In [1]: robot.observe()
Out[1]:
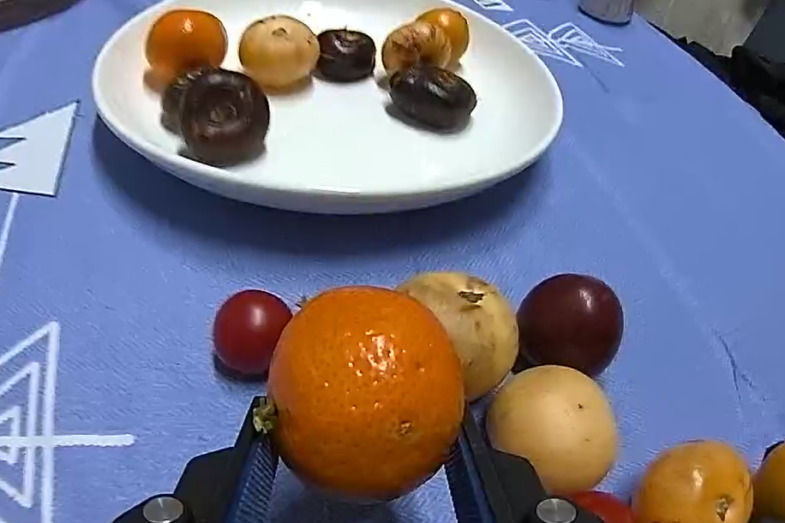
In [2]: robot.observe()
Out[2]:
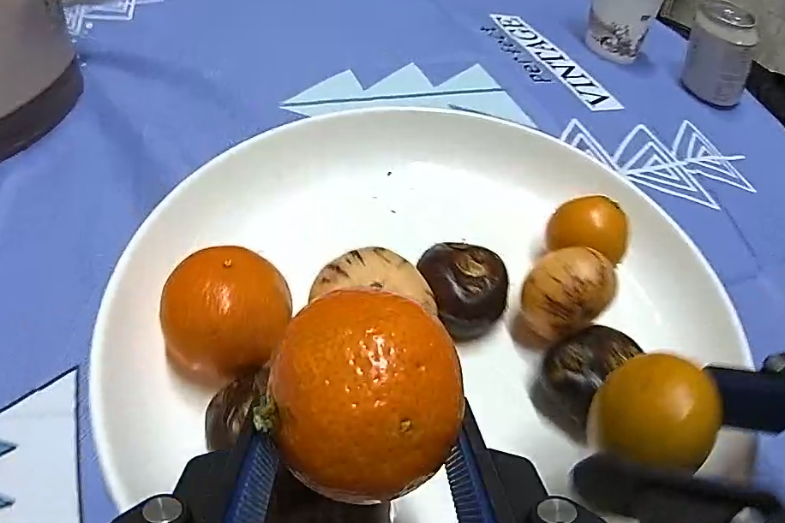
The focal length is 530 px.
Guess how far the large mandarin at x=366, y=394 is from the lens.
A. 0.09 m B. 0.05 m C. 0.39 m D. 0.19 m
A
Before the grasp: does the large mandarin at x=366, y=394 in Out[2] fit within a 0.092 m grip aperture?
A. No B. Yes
B
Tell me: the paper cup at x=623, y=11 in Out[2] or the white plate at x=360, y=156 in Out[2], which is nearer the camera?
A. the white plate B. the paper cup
A
